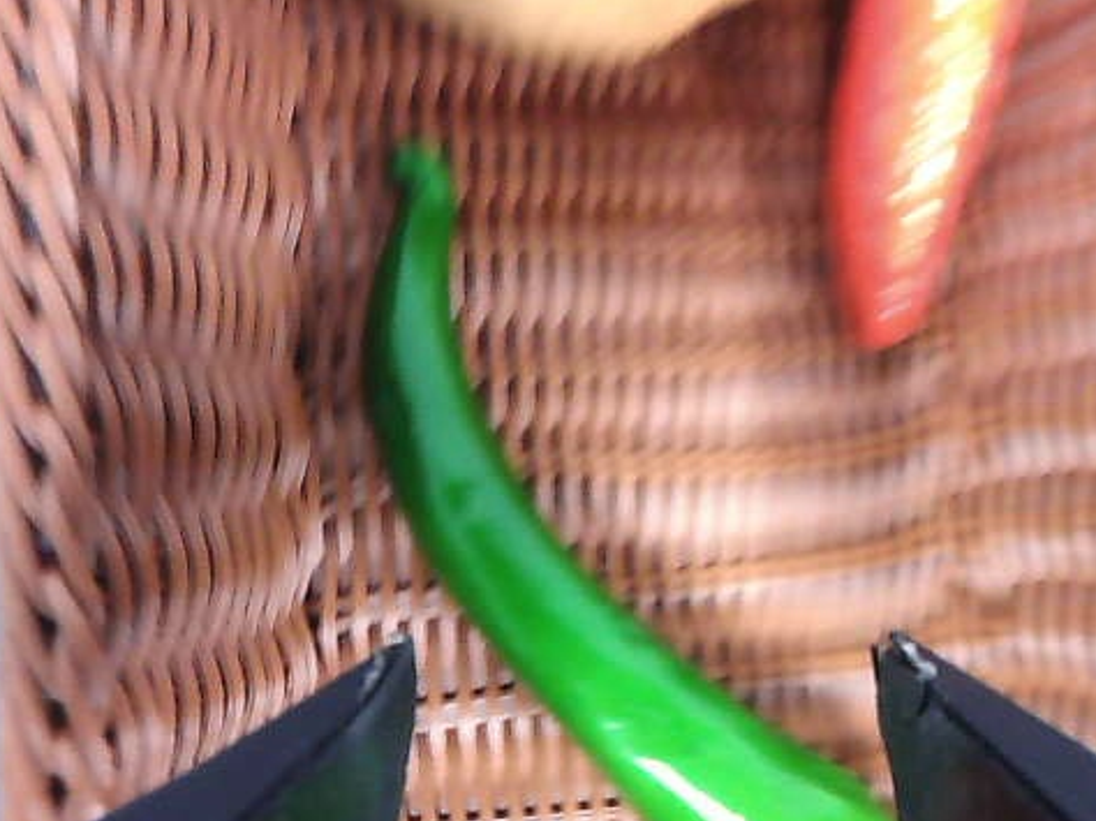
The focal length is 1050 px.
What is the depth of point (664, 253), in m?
0.216
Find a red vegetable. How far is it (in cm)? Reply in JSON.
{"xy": [930, 100], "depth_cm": 19.7}
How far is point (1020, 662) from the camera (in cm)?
21.1
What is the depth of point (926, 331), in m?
0.225
